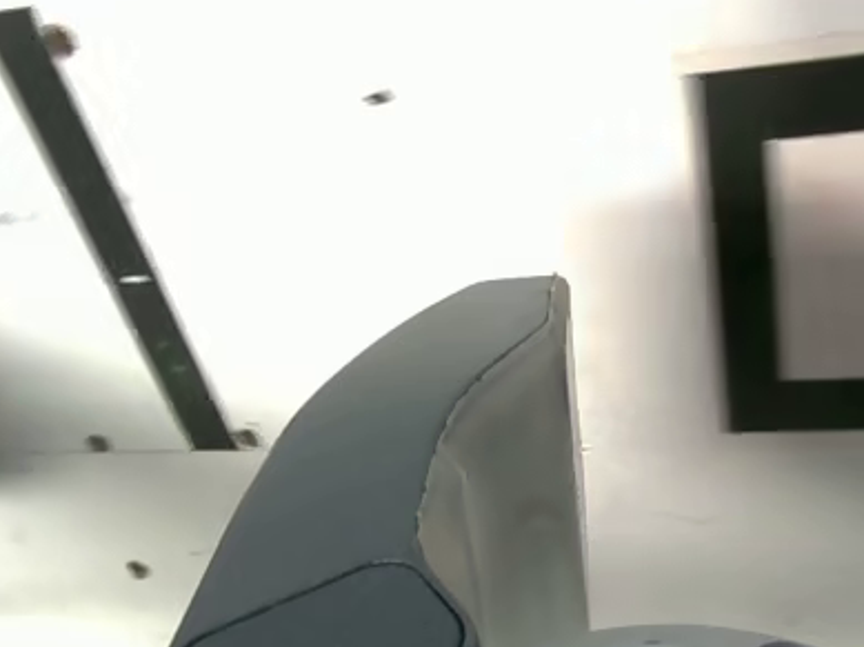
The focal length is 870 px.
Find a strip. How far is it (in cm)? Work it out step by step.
Pixel: (101, 210)
Edge pixels: (2, 11), (211, 448)
Span in pixels = sqrt((211 - 2)^2 + (448 - 11)^2) = 484 px
Real span: about 14.8 cm
Distance = focal length * real span / span in pixels = 870 * 14.8 / 484 = 26.6 cm
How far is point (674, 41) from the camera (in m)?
0.203
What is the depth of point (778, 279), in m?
0.231
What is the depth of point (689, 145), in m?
0.216
